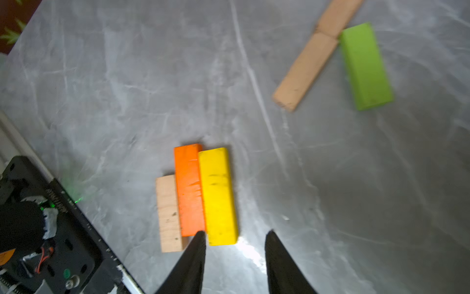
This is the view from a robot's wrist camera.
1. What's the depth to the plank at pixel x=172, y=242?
175 millimeters
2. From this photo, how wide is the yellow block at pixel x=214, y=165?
32 millimeters
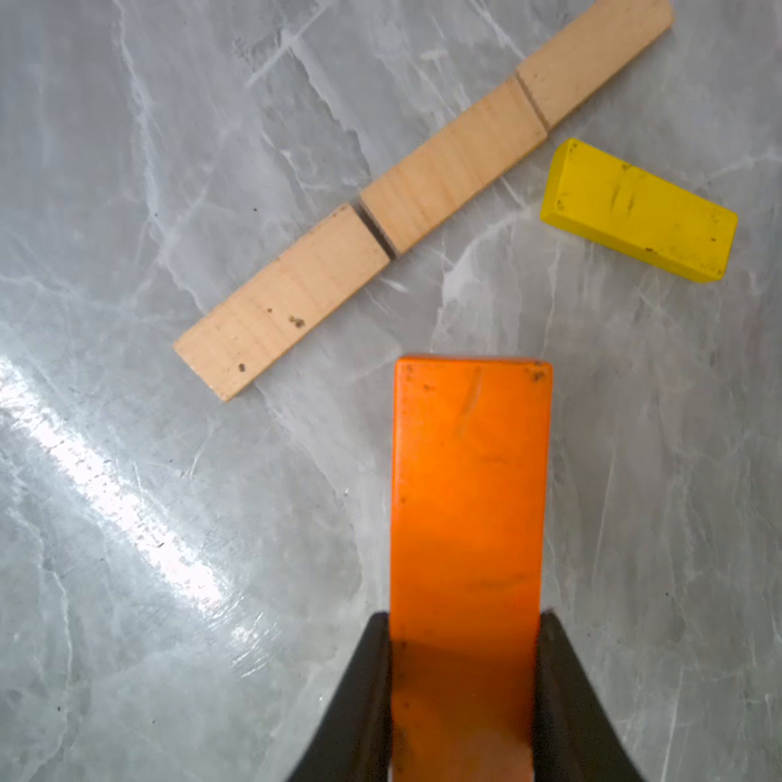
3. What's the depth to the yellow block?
184 millimeters
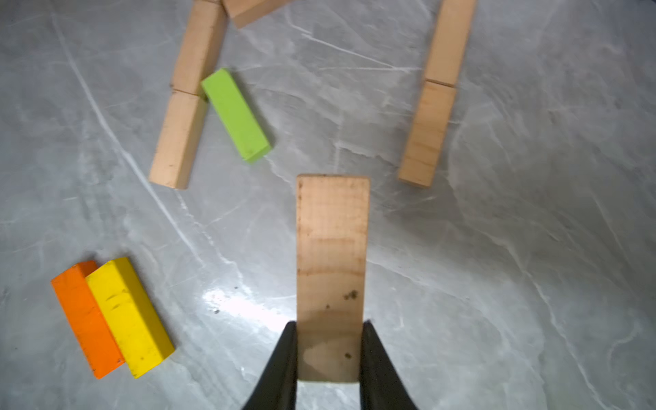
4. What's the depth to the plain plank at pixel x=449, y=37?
182 millimeters
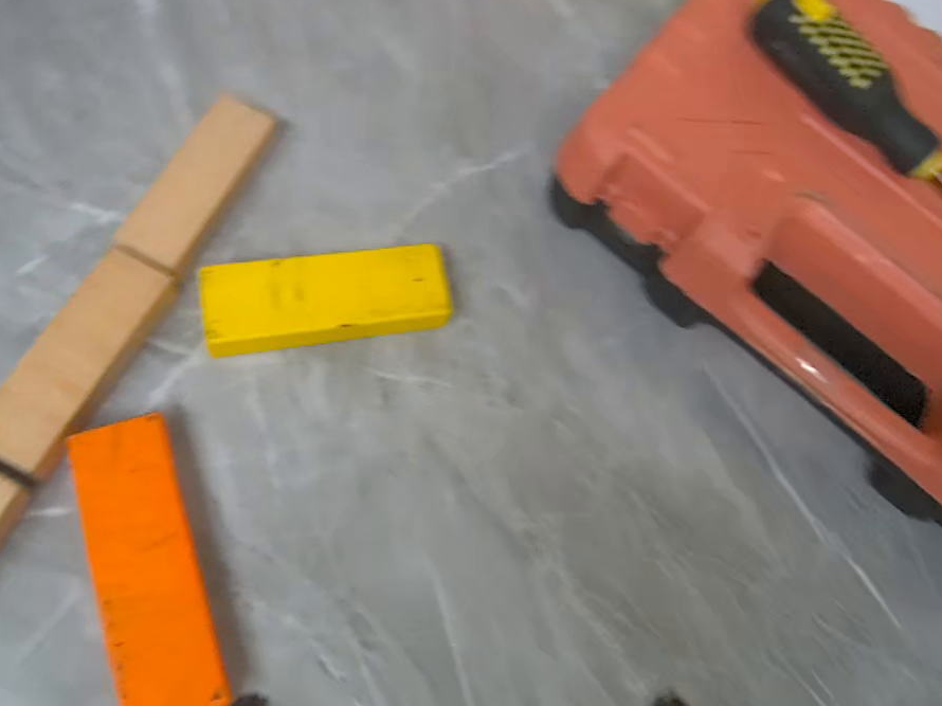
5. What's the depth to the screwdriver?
285 millimeters
